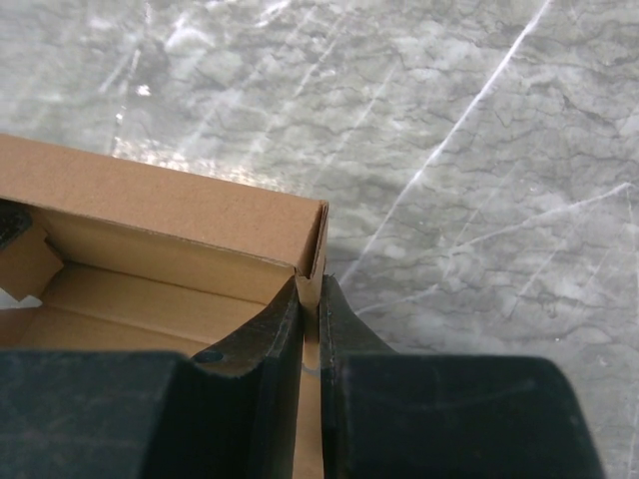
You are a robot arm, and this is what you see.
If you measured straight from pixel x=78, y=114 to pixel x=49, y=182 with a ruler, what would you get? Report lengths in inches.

Around 4.4 in.

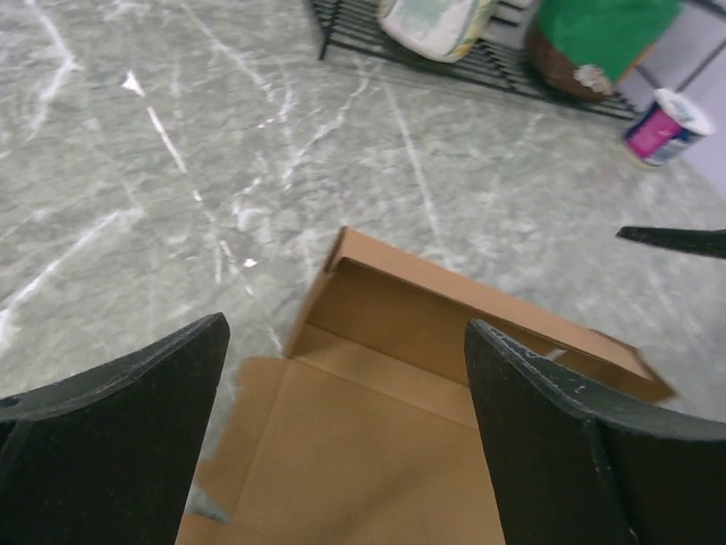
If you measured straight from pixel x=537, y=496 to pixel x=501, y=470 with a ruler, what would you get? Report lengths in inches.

Around 0.9 in.

